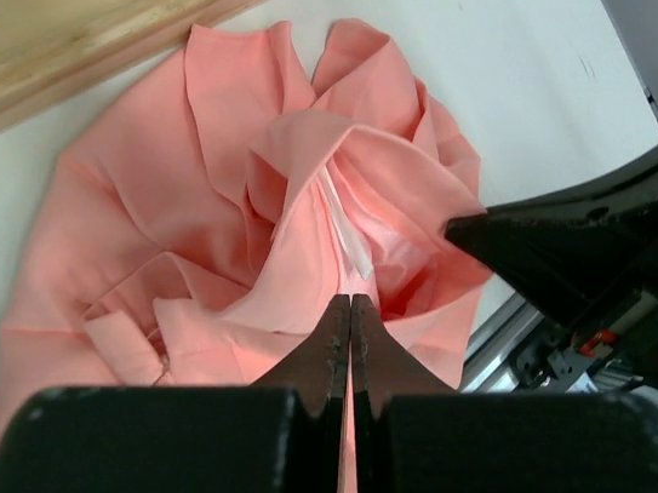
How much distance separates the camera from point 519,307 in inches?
17.76

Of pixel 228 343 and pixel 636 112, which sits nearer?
pixel 228 343

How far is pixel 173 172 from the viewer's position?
1.064 ft

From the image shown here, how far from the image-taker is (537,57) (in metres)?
0.465

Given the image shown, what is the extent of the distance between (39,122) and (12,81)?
0.048m

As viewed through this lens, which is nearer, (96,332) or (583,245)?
(583,245)

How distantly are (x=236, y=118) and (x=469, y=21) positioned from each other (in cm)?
25.0

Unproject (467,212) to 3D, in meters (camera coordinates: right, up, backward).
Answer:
(0.070, 0.017, -0.237)

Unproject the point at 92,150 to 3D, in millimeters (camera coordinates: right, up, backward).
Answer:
(-147, 60, -302)

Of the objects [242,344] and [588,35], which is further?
[588,35]

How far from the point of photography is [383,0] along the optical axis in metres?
0.404

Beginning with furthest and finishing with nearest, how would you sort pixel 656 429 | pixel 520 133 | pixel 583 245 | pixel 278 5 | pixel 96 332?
pixel 520 133, pixel 278 5, pixel 96 332, pixel 583 245, pixel 656 429

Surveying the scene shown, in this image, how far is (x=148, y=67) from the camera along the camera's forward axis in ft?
1.089

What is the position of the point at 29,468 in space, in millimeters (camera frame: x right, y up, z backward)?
(-20, -15, -33)

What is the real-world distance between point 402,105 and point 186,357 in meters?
0.241

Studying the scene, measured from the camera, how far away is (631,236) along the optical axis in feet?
0.628

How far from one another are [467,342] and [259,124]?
25.8 centimetres

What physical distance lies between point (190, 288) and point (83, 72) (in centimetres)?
14.7

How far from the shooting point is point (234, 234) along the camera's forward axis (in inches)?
13.01

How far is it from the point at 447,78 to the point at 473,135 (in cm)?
5.7

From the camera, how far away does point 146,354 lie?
0.297 meters

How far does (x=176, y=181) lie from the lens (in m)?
0.324

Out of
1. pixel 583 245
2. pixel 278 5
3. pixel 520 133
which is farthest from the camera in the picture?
pixel 520 133
